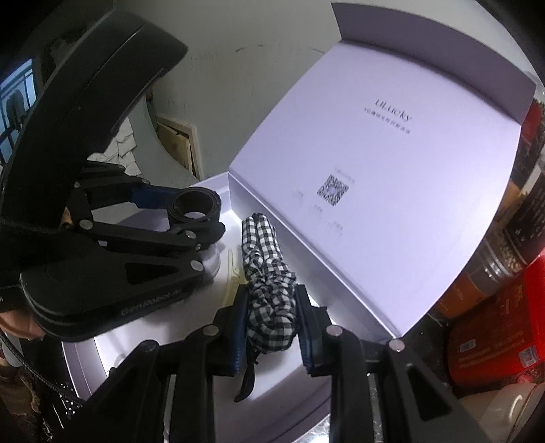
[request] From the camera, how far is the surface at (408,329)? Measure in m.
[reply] About 0.112m from the camera.
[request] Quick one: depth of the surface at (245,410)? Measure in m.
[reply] Estimated at 0.123m.
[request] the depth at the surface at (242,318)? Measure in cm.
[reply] Around 8.8cm.
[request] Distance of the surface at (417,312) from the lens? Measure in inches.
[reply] It's about 4.4in away.
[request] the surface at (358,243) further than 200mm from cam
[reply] No
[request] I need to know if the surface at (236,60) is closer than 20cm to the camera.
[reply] No
